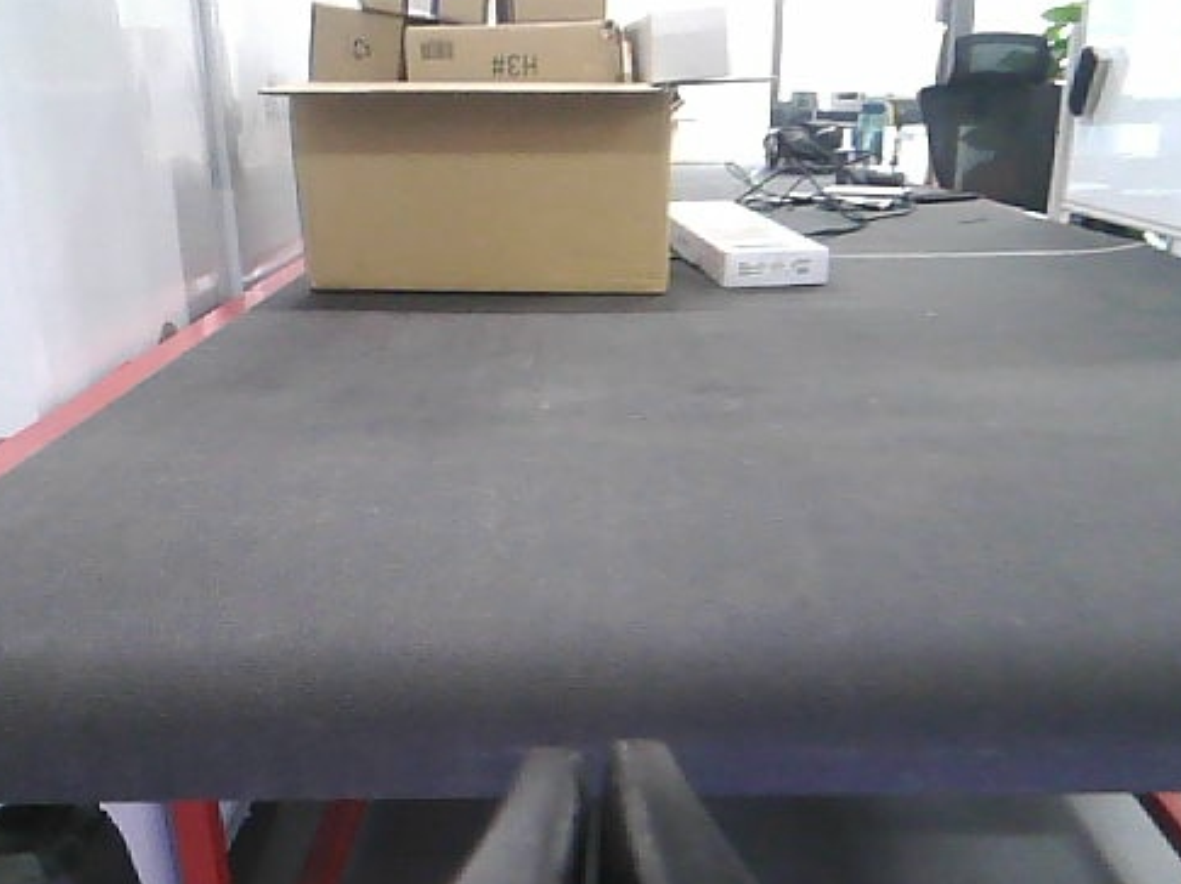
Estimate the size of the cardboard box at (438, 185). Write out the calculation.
Physical size ≈ 44.2 cm
Edges: (296, 184), (665, 189)
Size in the image = √((665 - 296)² + (189 - 184)²) = 369 px
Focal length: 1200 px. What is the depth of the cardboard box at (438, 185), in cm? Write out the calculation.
Depth = focal length × physical size / size in the image = 1200 × 44.2 / 369 = 143.7 cm
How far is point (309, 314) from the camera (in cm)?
137.3
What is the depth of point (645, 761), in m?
0.12
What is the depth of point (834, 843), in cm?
177.4
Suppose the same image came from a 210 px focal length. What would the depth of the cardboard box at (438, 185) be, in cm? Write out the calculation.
Depth = focal length × physical size / size in the image = 210 × 44.2 / 369 = 25.2 cm
